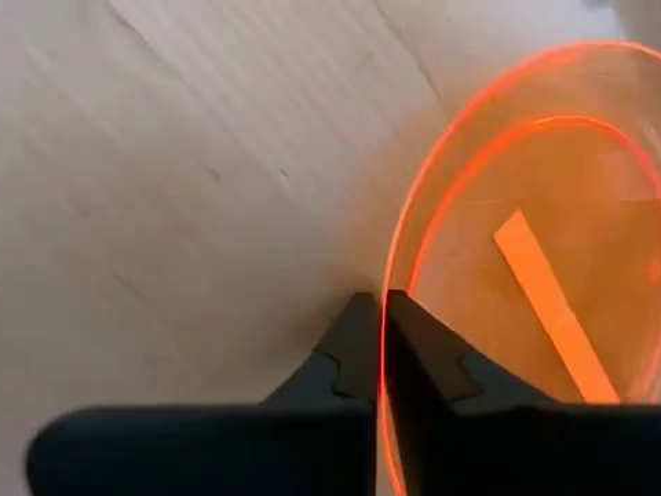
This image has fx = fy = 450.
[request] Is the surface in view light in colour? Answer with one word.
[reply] Yes
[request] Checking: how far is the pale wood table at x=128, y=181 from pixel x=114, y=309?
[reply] 25 millimetres
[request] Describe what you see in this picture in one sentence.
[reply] Black gripper fingers are on either side of the rim of a see-through orange container with an orange strip showing within its outline, on a pale wooden surface.
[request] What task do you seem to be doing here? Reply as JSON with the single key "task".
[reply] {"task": "gripping the rim of a translucent orange container"}
